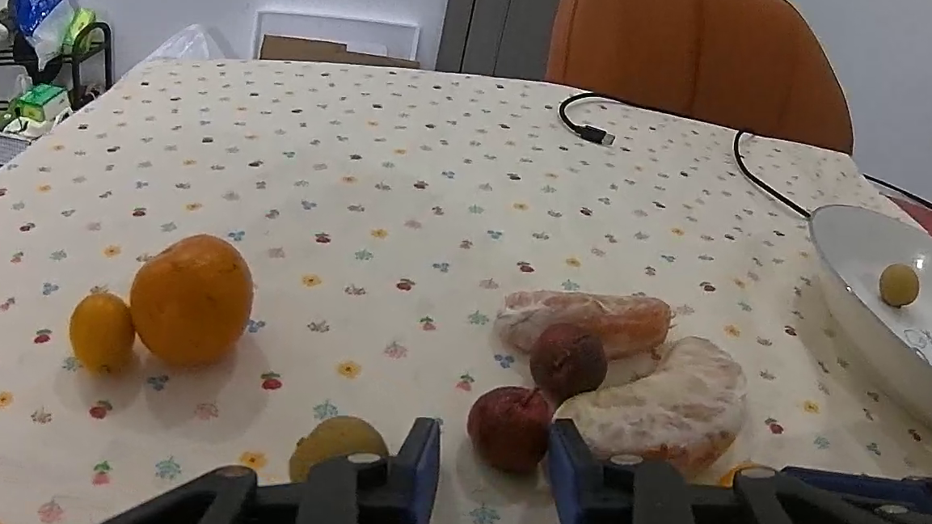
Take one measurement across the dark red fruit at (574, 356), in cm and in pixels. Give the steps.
Real size ~ 2.6 cm
Edges: (531, 375), (603, 344)
Size in pixels = sqrt((603 - 531)**2 + (375 - 344)**2) = 78 px
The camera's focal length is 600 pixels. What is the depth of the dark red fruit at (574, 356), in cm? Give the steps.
Depth = focal length * real size / size in pixels = 600 * 2.6 / 78 = 20.0 cm
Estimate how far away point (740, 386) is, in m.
0.202
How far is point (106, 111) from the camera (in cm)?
31.8
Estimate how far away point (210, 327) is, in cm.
16.6
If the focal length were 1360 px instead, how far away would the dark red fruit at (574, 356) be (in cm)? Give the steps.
Depth = focal length * real size / size in pixels = 1360 * 2.6 / 78 = 45.3 cm
